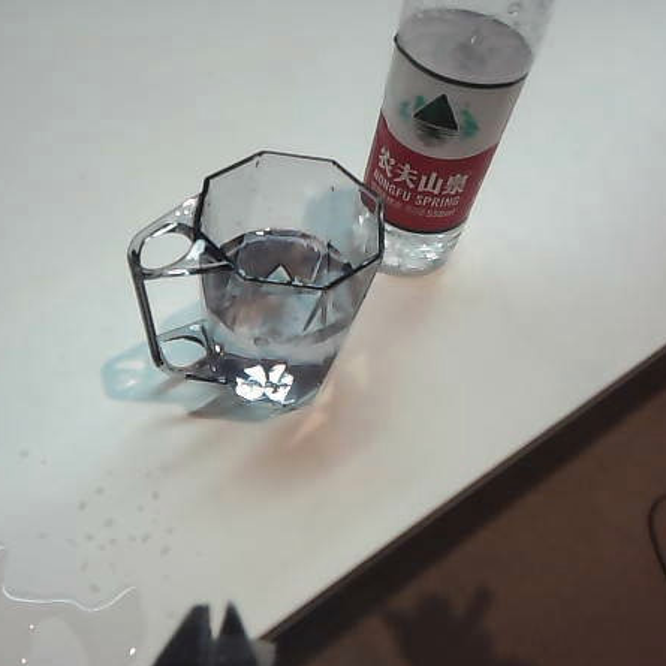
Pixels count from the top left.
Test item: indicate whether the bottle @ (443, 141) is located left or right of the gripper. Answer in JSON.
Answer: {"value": "right"}
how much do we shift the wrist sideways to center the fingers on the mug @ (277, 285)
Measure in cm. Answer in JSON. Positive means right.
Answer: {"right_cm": 0.6}
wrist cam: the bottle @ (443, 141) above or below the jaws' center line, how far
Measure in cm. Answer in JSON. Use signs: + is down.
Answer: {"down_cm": -1.1}
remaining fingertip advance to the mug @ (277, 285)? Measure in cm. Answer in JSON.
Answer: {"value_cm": 18.2}
